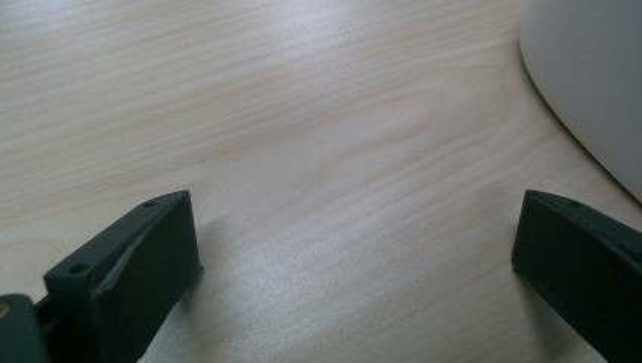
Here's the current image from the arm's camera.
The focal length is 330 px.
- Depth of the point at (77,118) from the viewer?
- Estimated at 12.7 centimetres.
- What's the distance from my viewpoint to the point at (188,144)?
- That's 12.2 centimetres.
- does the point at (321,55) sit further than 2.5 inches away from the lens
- Yes.
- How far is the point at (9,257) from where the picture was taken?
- 10.3 centimetres from the camera.
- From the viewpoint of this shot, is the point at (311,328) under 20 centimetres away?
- Yes.
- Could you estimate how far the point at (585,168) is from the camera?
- That's 11.8 centimetres.
